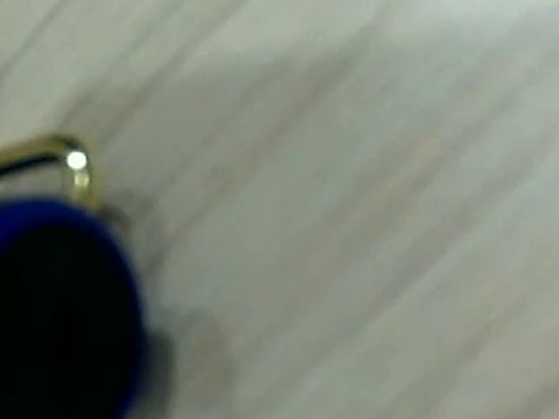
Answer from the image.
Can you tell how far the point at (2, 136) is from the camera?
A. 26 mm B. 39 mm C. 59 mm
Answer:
C.
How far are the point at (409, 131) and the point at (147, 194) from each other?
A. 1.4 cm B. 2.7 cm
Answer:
A.
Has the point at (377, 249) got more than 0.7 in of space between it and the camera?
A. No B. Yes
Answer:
B.
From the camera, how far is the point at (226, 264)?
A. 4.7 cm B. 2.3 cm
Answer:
A.
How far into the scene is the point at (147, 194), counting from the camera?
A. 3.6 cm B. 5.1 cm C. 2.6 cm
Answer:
B.
